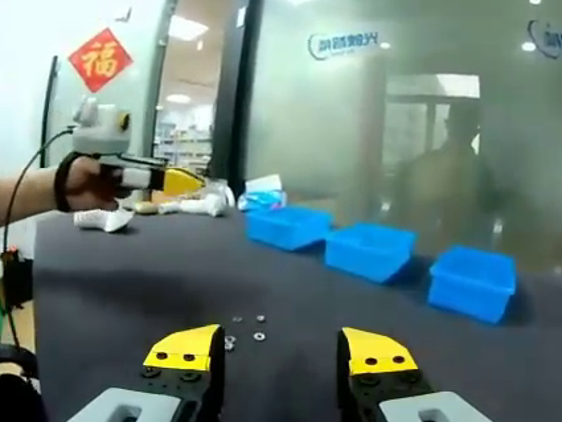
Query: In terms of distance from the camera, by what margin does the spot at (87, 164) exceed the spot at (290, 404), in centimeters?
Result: 10.5 cm
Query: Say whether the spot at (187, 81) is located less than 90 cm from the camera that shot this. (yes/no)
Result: no
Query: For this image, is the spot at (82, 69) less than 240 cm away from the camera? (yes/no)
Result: yes
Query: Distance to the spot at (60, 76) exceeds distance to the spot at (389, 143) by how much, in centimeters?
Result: 52.1 cm
